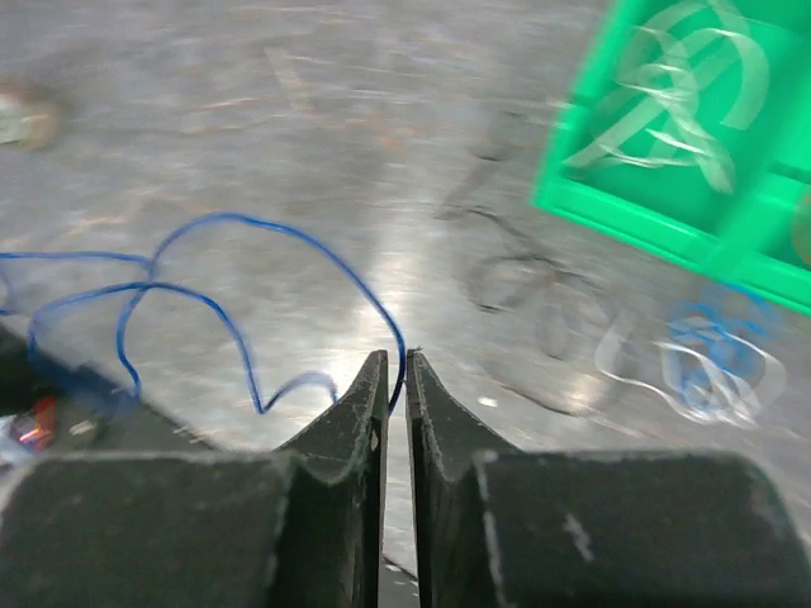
The glossy green plastic bin at (x=741, y=243) is positioned to the gripper's right.
Ignoring sideways offset, the glossy green plastic bin at (x=741, y=243) is ahead of the fingertips along the gripper's pointing direction by 12 centimeters.
